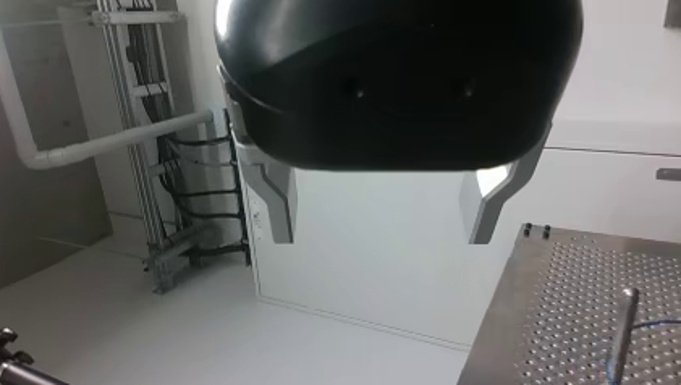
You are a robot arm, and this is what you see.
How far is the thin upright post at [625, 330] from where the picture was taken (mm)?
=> 374
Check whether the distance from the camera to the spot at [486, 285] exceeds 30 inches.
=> Yes
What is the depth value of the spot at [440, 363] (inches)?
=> 60.5
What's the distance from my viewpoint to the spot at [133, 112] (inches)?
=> 72.1
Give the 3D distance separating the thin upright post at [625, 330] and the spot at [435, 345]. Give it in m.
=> 1.303
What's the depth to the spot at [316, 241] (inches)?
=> 66.3
